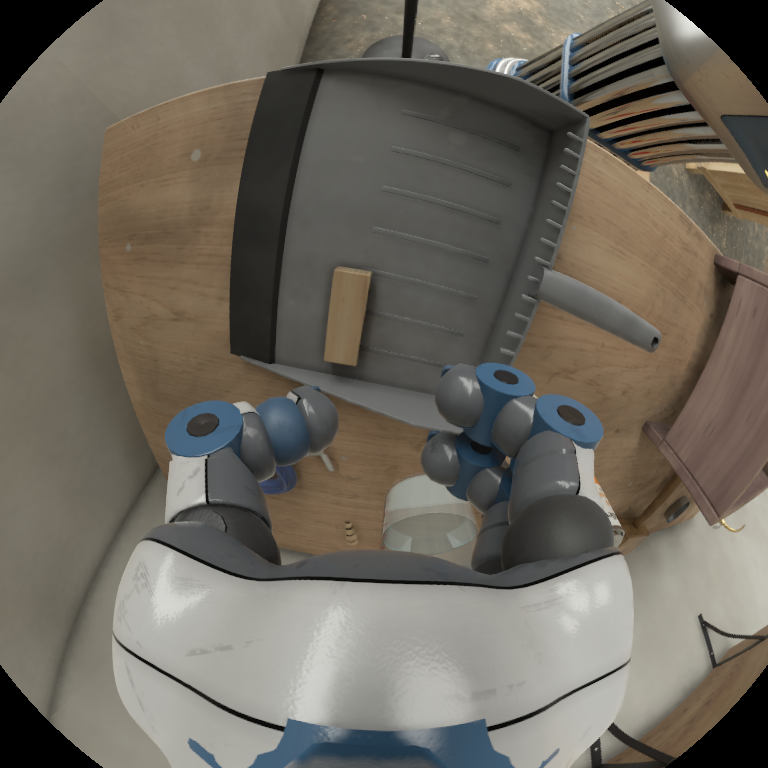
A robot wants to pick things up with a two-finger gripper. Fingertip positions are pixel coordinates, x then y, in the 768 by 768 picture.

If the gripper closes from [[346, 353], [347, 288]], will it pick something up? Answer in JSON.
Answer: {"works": false, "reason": "too_narrow"}

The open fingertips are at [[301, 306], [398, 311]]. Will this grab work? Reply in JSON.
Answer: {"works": true}

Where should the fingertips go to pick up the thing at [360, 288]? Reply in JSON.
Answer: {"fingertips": [[316, 309], [379, 319]]}

